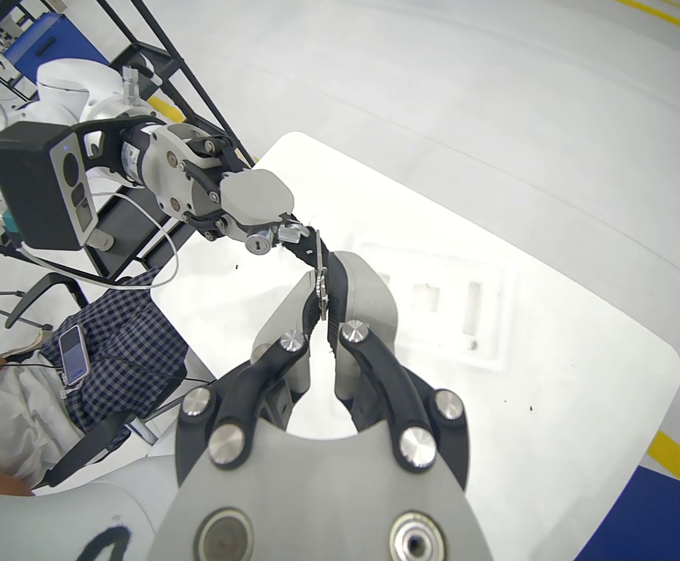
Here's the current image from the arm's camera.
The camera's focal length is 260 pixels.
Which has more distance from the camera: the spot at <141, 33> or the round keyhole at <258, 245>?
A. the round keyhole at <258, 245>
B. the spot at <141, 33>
B
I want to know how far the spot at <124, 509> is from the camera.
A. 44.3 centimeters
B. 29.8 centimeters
B
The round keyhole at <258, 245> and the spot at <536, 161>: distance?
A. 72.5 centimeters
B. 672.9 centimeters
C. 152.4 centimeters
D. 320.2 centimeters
C
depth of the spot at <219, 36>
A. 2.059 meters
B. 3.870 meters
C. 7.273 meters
A
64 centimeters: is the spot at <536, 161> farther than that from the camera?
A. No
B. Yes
B
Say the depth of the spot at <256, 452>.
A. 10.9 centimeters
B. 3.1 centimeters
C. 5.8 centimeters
C
